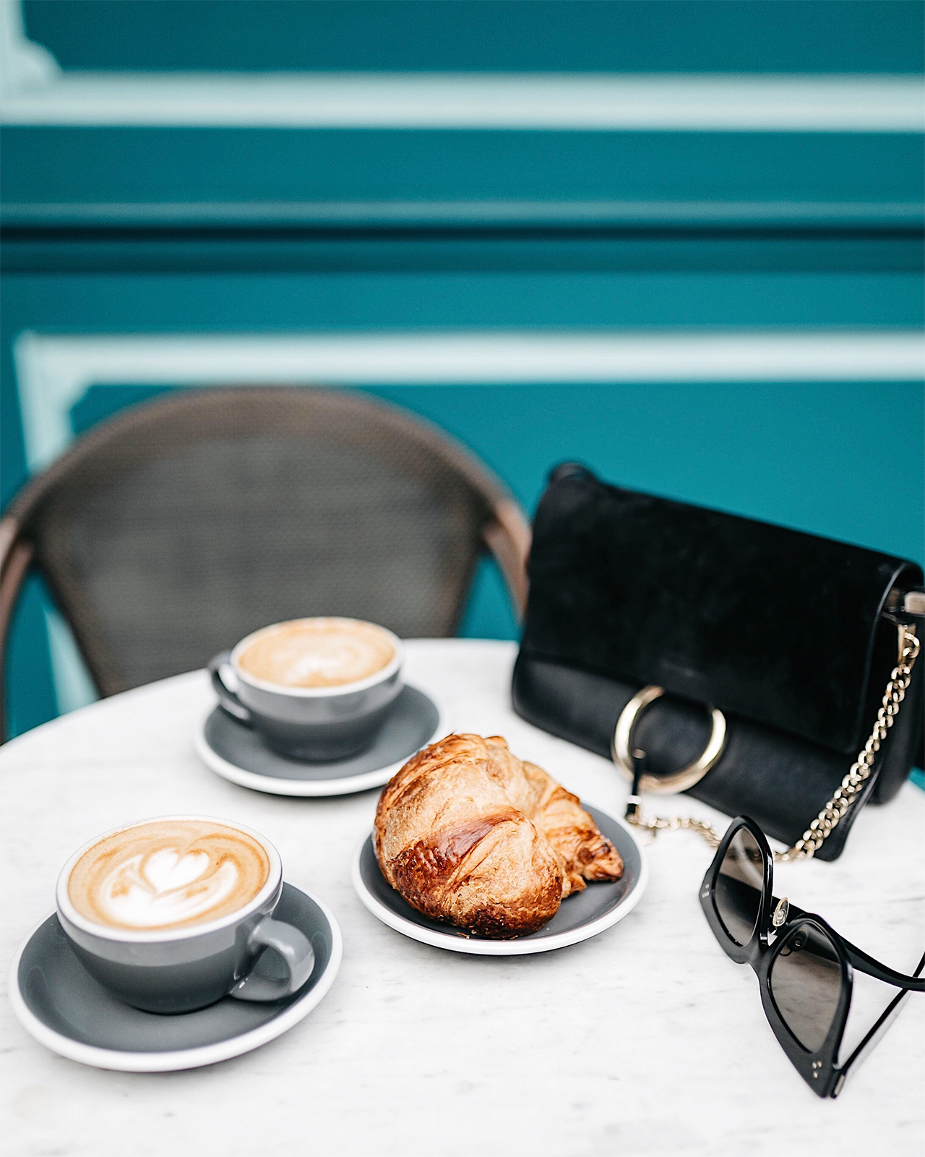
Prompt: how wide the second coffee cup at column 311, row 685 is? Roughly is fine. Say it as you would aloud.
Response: eleven centimetres

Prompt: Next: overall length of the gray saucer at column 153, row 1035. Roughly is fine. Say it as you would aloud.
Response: fourteen centimetres

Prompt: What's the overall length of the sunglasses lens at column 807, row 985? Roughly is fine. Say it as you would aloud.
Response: six centimetres

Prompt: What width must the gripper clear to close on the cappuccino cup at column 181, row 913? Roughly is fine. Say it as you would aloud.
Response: nine centimetres

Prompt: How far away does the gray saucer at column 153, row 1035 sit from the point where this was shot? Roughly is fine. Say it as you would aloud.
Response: sixty-five centimetres

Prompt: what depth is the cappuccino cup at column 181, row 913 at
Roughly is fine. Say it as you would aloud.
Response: sixty-six centimetres

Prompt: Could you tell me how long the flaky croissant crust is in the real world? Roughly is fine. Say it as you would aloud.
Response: twelve centimetres

